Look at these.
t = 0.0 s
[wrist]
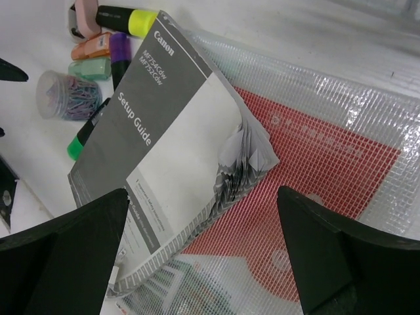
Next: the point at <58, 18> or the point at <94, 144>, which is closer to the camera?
point at <94, 144>
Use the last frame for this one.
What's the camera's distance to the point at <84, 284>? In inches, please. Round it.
4
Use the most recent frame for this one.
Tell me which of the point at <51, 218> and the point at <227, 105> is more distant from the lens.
point at <51, 218>
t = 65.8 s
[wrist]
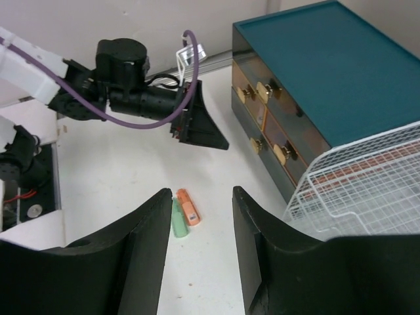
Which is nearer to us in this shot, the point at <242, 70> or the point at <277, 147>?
point at <277, 147>
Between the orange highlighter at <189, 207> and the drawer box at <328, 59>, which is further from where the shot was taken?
orange highlighter
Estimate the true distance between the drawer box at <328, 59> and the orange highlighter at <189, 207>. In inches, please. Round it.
14
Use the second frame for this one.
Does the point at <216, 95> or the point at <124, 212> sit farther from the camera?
point at <216, 95>
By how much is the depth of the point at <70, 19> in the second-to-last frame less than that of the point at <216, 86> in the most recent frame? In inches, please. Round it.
17
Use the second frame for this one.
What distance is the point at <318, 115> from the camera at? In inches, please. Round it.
14
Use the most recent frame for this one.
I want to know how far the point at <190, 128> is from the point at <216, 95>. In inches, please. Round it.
14
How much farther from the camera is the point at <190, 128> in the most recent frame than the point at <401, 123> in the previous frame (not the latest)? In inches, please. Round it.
10
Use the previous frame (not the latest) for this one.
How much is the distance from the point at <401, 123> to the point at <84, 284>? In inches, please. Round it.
8
